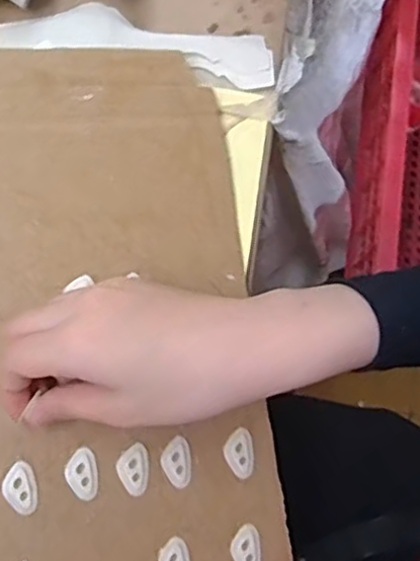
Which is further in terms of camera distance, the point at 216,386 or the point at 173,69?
the point at 173,69

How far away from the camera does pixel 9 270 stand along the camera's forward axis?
1.195 ft

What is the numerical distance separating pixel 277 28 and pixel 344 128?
0.424 meters

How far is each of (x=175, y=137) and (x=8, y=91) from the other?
0.102m

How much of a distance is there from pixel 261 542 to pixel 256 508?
0.056ft

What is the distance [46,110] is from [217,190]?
11.3cm

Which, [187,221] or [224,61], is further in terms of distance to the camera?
[224,61]

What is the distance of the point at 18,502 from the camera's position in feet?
1.117

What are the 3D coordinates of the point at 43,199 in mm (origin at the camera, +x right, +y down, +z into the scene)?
(-96, -46, 377)

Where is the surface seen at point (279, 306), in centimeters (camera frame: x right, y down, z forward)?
(3.2, 1.2, 31.7)

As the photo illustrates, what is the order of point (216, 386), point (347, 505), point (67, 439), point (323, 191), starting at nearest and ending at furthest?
point (216, 386), point (67, 439), point (347, 505), point (323, 191)

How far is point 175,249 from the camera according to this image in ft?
1.290

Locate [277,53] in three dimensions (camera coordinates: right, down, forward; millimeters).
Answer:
(46, -155, 452)

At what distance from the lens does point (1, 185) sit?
1.213 feet

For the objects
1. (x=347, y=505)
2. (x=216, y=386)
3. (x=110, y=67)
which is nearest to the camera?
(x=216, y=386)

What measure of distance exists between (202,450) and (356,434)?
0.246m

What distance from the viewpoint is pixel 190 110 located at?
16.23 inches

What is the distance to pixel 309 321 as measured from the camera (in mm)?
310

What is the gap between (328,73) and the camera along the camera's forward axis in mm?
675

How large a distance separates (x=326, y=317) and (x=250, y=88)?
193 millimetres

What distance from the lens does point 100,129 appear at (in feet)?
1.289

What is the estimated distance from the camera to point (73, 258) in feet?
1.229

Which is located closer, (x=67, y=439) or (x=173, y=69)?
(x=67, y=439)
